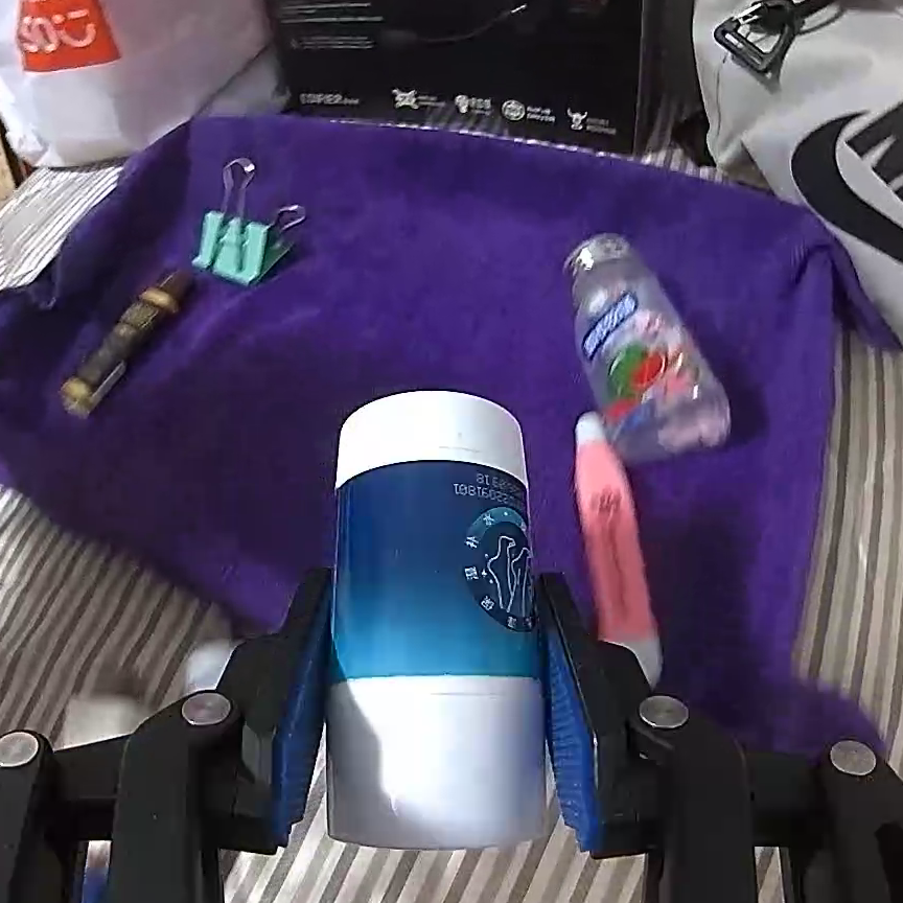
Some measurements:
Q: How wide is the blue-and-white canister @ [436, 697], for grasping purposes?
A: 3.2 cm
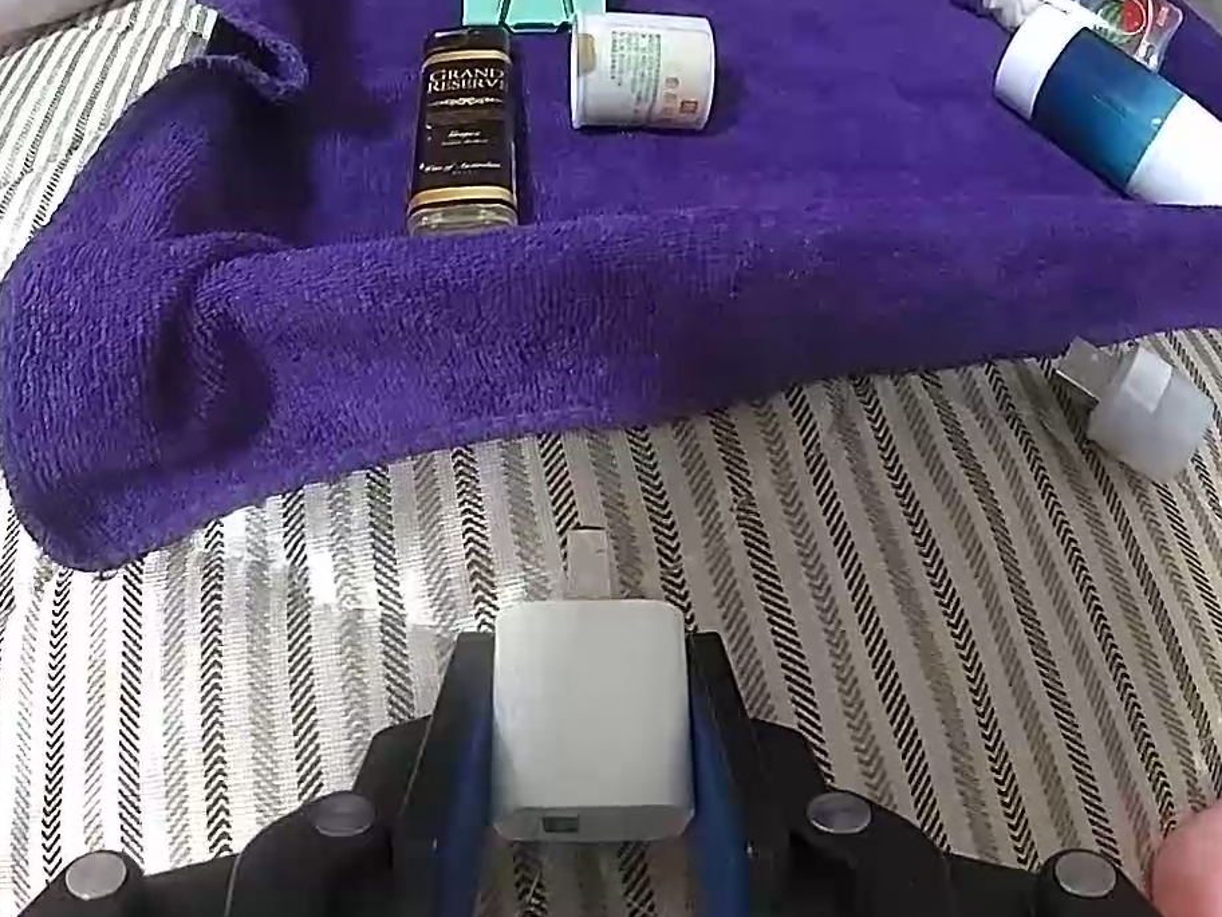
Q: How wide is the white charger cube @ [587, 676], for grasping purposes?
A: 2.5 cm
